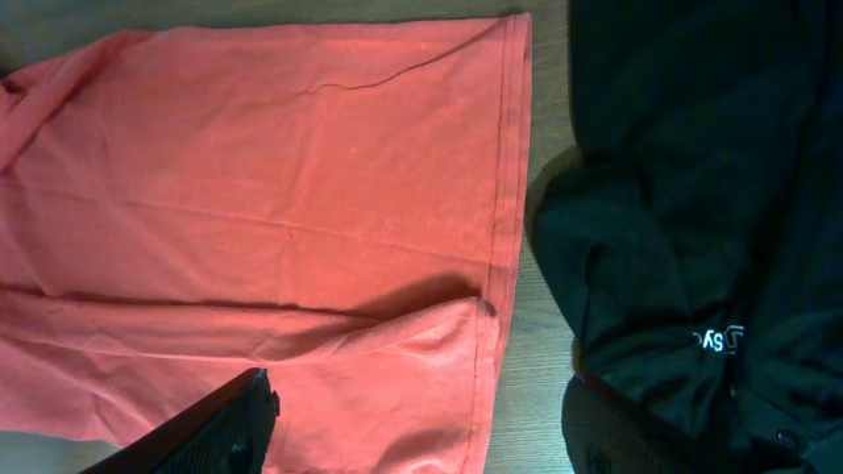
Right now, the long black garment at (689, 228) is 0.255 m from the gripper tips.
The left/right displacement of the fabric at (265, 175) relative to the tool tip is 0.121 m to the left.
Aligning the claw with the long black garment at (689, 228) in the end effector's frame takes 0.175 m to the right and 0.039 m down.
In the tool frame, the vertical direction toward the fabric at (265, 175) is down.
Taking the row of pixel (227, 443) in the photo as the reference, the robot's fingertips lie above it.
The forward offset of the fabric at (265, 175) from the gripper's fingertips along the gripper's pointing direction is 0.250 m.
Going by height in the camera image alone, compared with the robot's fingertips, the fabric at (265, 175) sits higher.
